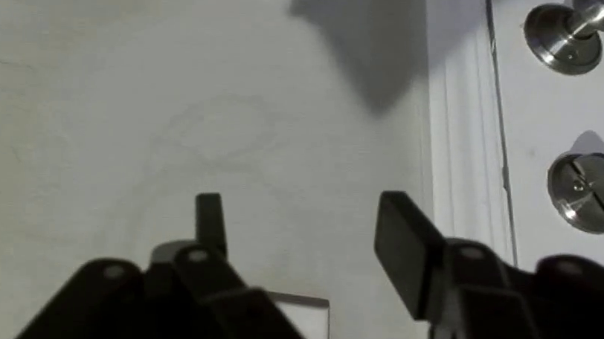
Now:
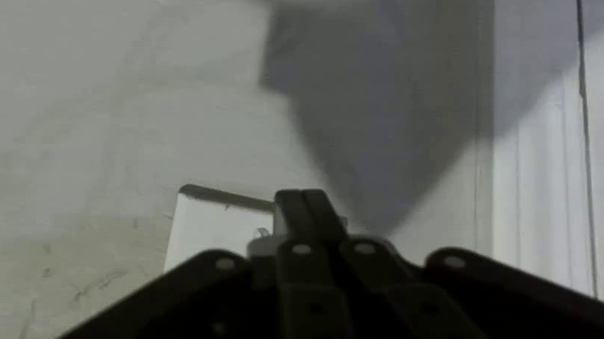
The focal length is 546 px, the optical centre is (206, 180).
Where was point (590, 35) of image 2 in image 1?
[510, 140]
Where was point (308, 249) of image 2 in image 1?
on the gripper
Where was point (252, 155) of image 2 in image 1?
[255, 255]
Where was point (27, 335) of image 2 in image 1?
out of view
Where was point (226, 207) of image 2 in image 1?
hidden
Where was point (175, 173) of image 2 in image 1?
hidden
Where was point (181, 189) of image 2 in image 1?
hidden
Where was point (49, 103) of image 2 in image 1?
[105, 226]
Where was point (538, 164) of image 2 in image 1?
hidden
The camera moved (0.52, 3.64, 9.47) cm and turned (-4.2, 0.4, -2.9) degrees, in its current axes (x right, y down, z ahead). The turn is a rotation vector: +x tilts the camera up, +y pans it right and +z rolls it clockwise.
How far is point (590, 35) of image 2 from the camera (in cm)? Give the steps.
In image 1: (510, 140)
Lens distortion: small
With the camera's turn undone = (510, 140) rotated by (4.2, -0.4, 2.9) degrees = (510, 115)
Disparity in x = 510 - 590 = -80 px
Pixels from centre = 510 - 206 = 304 px
Depth = (focal length × move right - pixels from centre × move ahead) / disparity = (546 × 0.52 - 304 × 9.47) / (-80) = (283.92 - 2878.88) / (-80) = -2594.96 / (-80) = 32.4 cm
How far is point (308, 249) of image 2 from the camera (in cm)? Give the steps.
In image 1: it moves with the camera, so can't triangulate
Estimated depth ≈ 12.8 cm
